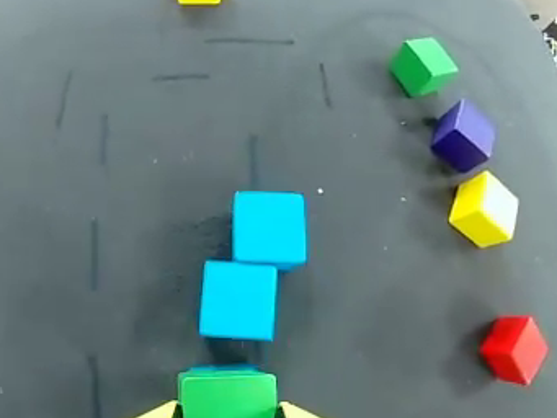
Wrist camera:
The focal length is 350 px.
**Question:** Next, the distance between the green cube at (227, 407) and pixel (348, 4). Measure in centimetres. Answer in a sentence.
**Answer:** Between the green cube at (227, 407) and pixel (348, 4), the distance is 28.3 centimetres.

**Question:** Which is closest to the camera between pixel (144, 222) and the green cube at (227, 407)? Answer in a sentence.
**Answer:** The nearer to the camera, of pixel (144, 222) and the green cube at (227, 407), is the green cube at (227, 407).

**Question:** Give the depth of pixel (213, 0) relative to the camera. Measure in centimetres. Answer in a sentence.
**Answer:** Along the camera's viewing axis, pixel (213, 0) is 21.4 centimetres out.

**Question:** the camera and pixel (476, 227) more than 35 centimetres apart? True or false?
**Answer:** False.

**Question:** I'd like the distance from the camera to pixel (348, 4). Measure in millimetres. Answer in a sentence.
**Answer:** Seen from the camera, pixel (348, 4) lies at a depth of 240 millimetres.

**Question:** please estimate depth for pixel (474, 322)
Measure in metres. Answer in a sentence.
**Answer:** The distance from the camera to pixel (474, 322) is 0.180 metres.

